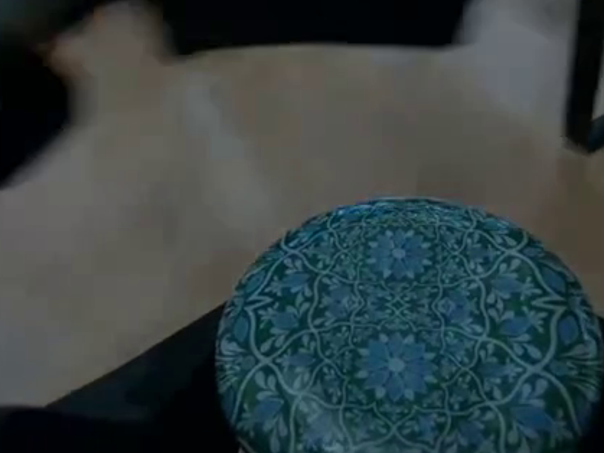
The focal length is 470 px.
does the round tin at (408, 333) exceed 10 cm in distance from the camera
Yes or no?
no

What depth would a depth sensor at the camera report for the black stand leg at (590, 61)?
about 17.5 cm

Looking at this photo, what's the depth of the point at (247, 377)?
about 7.4 cm

Of the two, the point at (313, 357) and the point at (526, 133), which one is farther back?
the point at (526, 133)

Measure how far the black stand leg at (590, 61) and the round tin at (408, 333) are from each other.
about 16.1 cm

